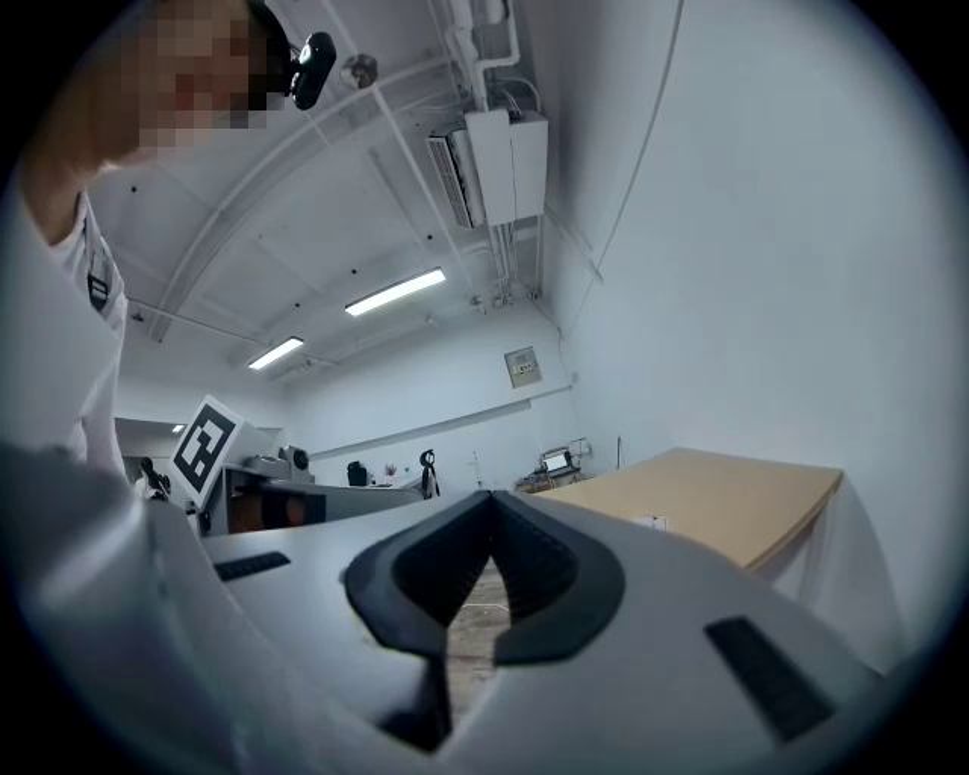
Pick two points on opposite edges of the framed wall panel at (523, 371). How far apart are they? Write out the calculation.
True size ≈ 56.0 cm
Endpoints: (518, 349), (527, 384)
Apparent size = √((527 − 518)² + (384 − 349)²) = 36 px
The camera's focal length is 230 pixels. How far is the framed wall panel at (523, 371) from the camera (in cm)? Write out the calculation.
Distance from the camera = focal length × true size / apparent size = 230 × 56.0 / 36 = 357.8 cm
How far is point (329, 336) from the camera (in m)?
3.398
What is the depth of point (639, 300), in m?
1.217
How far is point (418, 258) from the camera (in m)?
2.599
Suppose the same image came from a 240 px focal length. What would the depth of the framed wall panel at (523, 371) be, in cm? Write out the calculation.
Distance from the camera = focal length × true size / apparent size = 240 × 56.0 / 36 = 373.3 cm
